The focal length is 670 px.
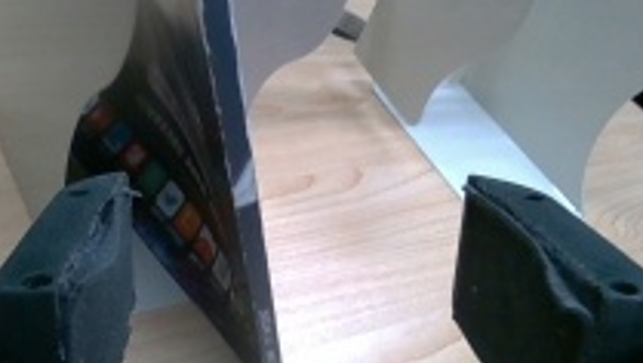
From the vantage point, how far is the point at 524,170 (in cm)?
45.2

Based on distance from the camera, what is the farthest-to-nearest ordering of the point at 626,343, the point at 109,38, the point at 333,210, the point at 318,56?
1. the point at 318,56
2. the point at 333,210
3. the point at 109,38
4. the point at 626,343

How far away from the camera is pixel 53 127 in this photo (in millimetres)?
221

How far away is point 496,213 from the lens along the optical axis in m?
0.095

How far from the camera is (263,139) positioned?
0.370 meters

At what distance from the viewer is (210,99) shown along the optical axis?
14.6 cm

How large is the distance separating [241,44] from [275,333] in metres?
0.150

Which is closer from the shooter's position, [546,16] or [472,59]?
[472,59]

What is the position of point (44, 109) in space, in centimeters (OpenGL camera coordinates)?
(-9.8, 2.6, -22.6)

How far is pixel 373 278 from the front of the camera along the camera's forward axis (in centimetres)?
32.5

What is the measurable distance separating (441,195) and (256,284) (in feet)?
0.742

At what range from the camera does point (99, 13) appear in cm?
17.5

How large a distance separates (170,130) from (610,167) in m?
0.350

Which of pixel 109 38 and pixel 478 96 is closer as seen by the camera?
pixel 109 38

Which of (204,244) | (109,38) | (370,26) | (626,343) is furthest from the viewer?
(370,26)

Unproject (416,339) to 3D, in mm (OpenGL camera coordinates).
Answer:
(42, -71, -308)

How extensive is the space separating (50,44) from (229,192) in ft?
0.312

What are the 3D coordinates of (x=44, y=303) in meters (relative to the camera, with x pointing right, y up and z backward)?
(-0.029, -0.013, -0.066)

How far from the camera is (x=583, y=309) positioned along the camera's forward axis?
0.077 metres

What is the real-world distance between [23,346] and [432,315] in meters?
0.273

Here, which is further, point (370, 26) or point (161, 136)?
point (370, 26)

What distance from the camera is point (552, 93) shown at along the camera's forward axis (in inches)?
17.60

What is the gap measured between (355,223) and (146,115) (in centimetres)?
12.1
